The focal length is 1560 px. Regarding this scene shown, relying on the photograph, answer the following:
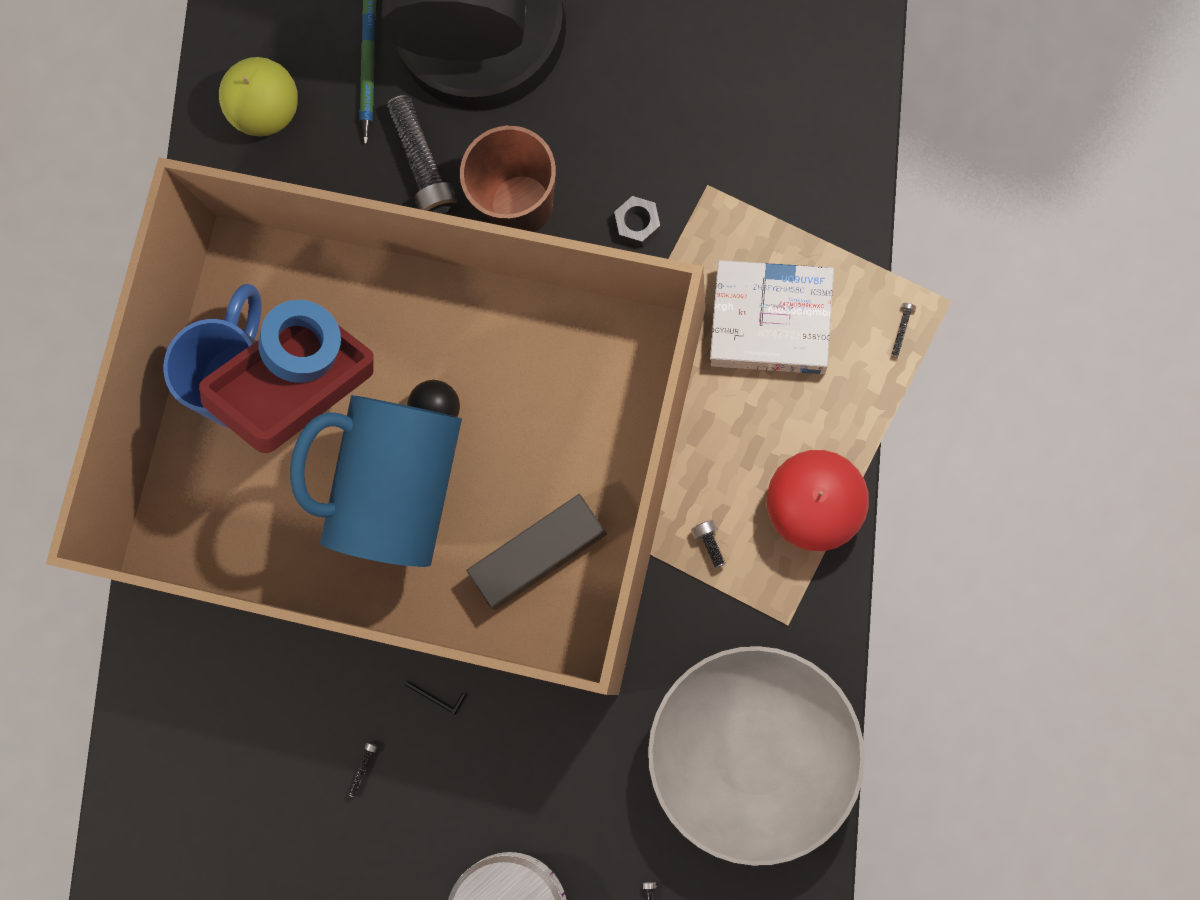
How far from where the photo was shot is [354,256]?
1.222 m

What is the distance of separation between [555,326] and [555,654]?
25.0 cm

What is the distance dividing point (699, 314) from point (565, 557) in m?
0.203

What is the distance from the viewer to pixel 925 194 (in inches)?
72.02

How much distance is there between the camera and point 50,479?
6.102 ft

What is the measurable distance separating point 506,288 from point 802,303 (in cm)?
22.8

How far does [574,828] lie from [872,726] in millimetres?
677

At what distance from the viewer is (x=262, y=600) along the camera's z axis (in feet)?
3.890

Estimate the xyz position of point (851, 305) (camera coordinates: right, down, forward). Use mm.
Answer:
(191, -110, 1188)

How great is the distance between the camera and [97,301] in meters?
1.890

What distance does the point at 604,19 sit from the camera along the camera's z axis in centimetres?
124.1

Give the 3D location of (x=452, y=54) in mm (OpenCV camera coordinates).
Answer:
(-109, -293, 1157)

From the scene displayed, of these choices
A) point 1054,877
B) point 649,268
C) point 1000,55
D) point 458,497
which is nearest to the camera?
point 649,268

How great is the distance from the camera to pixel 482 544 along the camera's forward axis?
1.179m

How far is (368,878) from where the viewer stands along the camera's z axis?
1.152 meters

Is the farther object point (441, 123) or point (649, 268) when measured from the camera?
point (441, 123)

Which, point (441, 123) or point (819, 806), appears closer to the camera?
point (819, 806)
